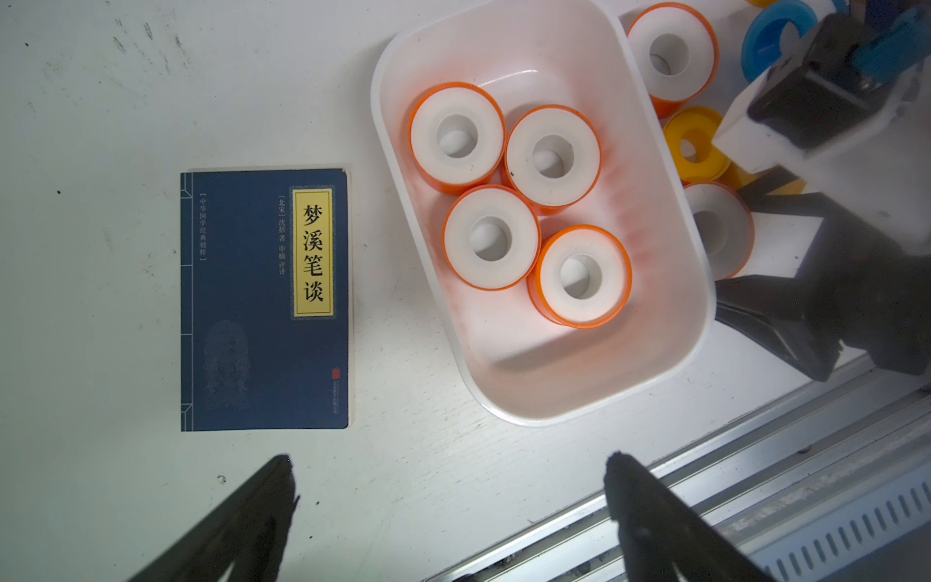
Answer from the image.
When the orange-rimmed roll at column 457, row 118 is pulled away from the navy booklet, which side of the orange-rimmed roll goes first, left or right?

right

After a horizontal flip (left swapped with right), which half of the image would the navy booklet be in, left or right?

right

If this image were a map with north pointing up, which of the navy booklet or the orange-rimmed roll would lie further north?

the orange-rimmed roll

Turn the image a quarter turn counterclockwise. Which of the orange-rimmed roll or the navy booklet would then be further right?

the navy booklet

